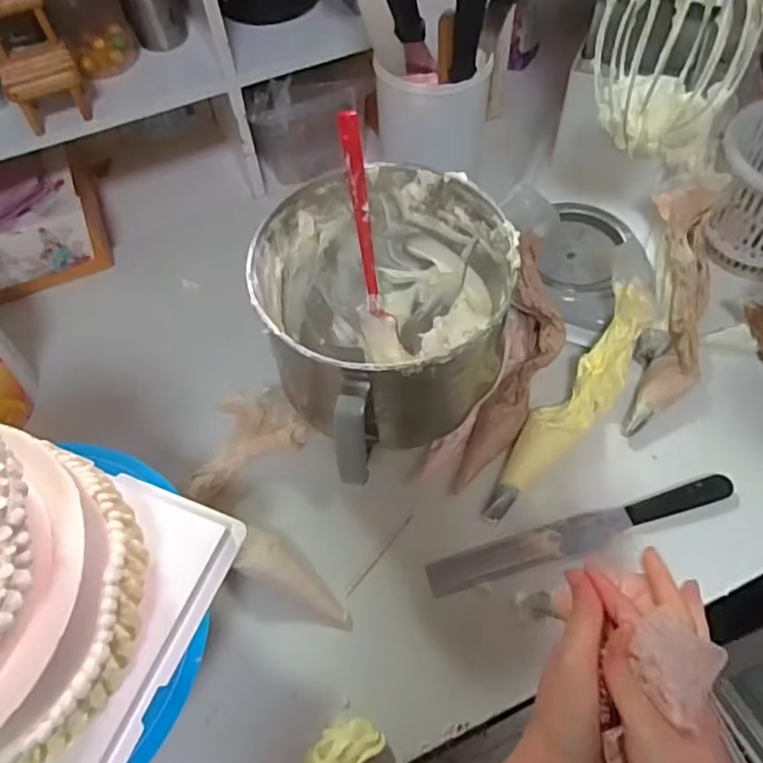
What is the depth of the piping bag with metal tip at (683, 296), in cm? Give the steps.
Edges: (672, 190), (636, 433)
Real size: about 27.1 cm
Size in the image = sqrt((672 - 636)^2 + (433 - 190)^2) = 246 px
Focal length: about 630 px
Depth = focal length * real size / size in the image = 630 * 27.1 / 246 = 69.4 cm
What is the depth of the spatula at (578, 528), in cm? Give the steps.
Edges: (429, 580), (733, 489)
Real size: about 31.2 cm
Size in the image = sqrt((733 - 429)^2 + (580 - 489)^2) = 317 px
Depth = focal length * real size / size in the image = 630 * 31.2 / 317 = 62.0 cm
